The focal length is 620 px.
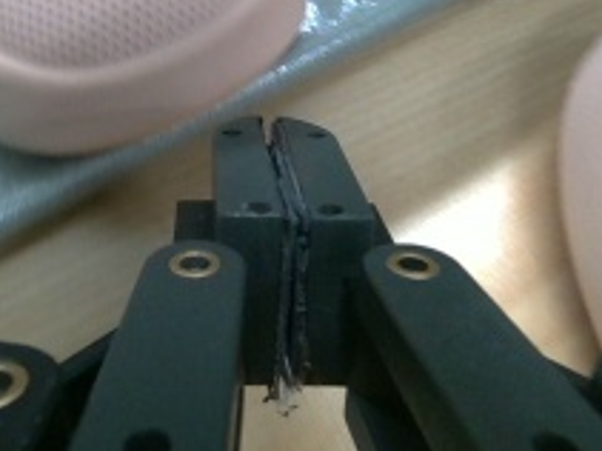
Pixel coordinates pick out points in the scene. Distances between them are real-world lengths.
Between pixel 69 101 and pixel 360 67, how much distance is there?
7.7 centimetres

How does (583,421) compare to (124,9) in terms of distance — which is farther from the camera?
(124,9)

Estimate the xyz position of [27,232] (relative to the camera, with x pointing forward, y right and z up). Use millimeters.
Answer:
(132, -61, -2)

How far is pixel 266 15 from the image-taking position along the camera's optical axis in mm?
126

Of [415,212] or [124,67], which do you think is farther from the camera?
[415,212]

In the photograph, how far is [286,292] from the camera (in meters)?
0.084

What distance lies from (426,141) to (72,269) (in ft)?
0.285

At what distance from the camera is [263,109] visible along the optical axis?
0.150m

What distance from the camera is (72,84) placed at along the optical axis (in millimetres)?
110

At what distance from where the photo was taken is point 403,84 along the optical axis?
0.158 metres

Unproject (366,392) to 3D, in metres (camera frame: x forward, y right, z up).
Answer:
(0.082, 0.008, -0.021)

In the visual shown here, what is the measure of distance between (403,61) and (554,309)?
6.9 centimetres

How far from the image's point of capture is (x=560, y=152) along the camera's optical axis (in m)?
0.140

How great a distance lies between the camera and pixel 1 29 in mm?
110

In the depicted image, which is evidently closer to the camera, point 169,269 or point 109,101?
point 169,269

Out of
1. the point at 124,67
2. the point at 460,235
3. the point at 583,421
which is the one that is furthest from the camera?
the point at 460,235

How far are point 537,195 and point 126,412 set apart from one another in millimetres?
121

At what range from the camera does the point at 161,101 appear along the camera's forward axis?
11.8 centimetres

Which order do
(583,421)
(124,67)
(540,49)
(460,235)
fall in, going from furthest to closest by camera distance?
(540,49)
(460,235)
(124,67)
(583,421)

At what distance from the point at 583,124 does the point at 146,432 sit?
114mm

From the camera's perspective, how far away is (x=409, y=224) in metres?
0.143

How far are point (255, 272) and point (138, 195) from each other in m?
0.064

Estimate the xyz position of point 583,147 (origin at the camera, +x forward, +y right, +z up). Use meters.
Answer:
(0.131, 0.057, 0.016)
